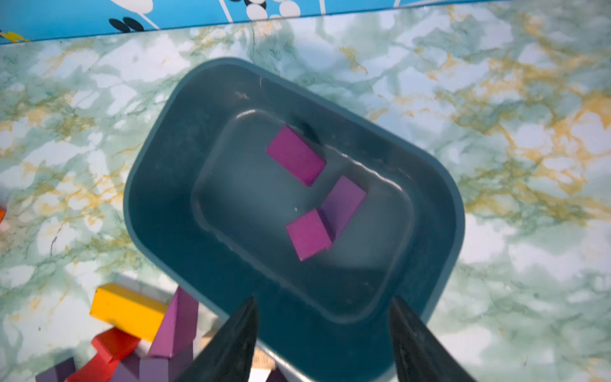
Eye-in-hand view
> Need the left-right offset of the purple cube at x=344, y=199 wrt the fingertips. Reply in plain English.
The sideways correction needed to align the end effector with the purple cube at x=344, y=199 is 2.4 centimeters right.
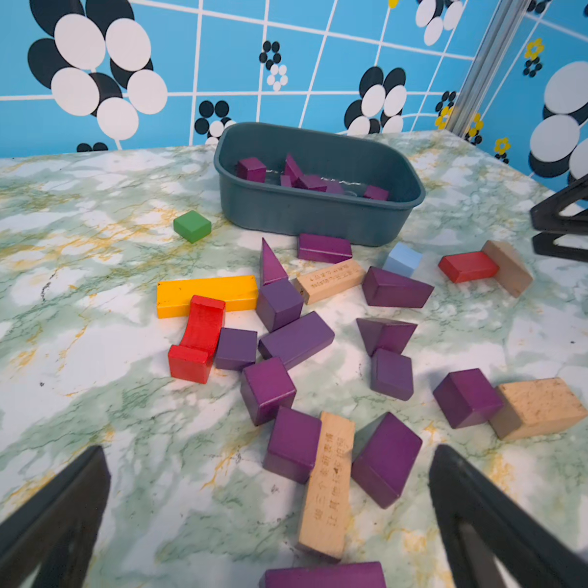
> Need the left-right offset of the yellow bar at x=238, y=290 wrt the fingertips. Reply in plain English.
The sideways correction needed to align the end effector with the yellow bar at x=238, y=290 is 2.2 centimeters left.
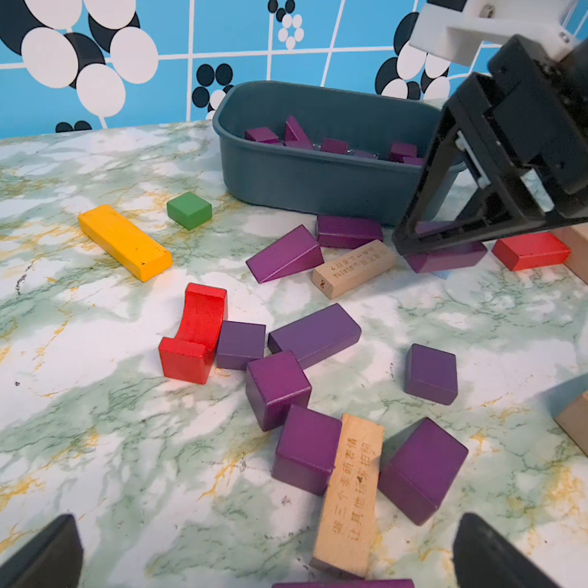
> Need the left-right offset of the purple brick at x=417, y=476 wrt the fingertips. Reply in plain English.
The sideways correction needed to align the end effector with the purple brick at x=417, y=476 is 8.1 centimeters right.
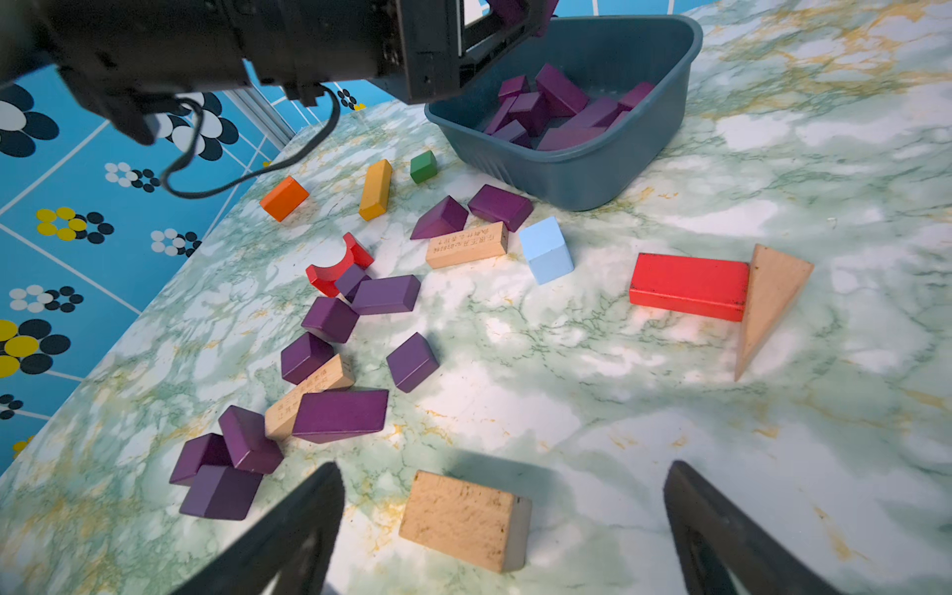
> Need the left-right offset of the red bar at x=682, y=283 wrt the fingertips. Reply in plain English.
The sideways correction needed to align the end effector with the red bar at x=682, y=283 is 11.0 centimeters right.
